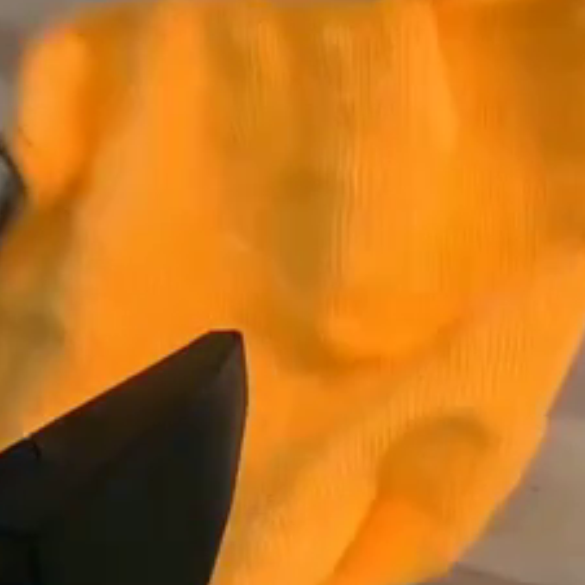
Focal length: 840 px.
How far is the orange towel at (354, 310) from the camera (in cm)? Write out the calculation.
Physical size ≈ 16.2 cm
Edge pixels: (0, 251), (577, 348)
Size in pixels = √((577 − 0)² + (348 − 251)²) = 585 px
Distance from the camera = focal length × physical size / size in pixels = 840 × 16.2 / 585 = 23.3 cm
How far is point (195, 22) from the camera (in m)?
0.221
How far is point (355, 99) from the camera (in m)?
0.227
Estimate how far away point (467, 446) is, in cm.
21.8
